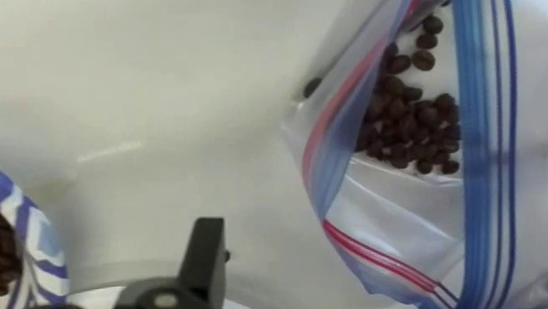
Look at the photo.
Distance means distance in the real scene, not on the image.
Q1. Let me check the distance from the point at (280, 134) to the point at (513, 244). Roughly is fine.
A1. 119 mm.

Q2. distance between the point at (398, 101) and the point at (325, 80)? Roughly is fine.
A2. 38 mm.

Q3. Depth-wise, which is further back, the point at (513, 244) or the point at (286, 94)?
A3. The point at (286, 94).

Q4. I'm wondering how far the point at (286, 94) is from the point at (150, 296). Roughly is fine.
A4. 175 mm.

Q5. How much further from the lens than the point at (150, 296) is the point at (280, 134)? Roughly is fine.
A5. 173 mm.

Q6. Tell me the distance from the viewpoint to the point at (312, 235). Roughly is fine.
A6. 320 mm.

